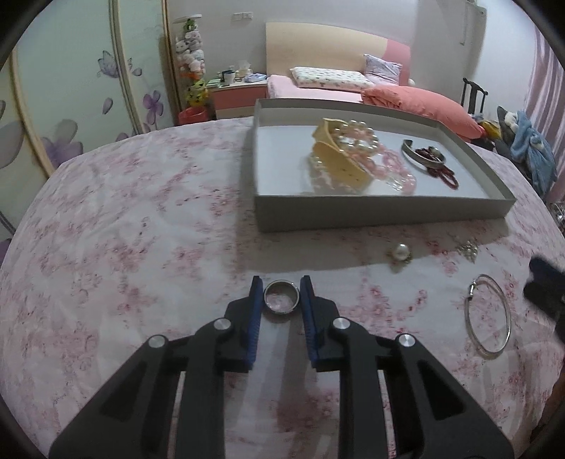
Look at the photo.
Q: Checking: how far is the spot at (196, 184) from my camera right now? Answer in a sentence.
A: The distance from the camera to the spot at (196, 184) is 189 mm.
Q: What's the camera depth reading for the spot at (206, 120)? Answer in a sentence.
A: The distance from the camera to the spot at (206, 120) is 1597 mm.
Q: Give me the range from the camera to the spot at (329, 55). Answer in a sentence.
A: The depth of the spot at (329, 55) is 1446 mm.
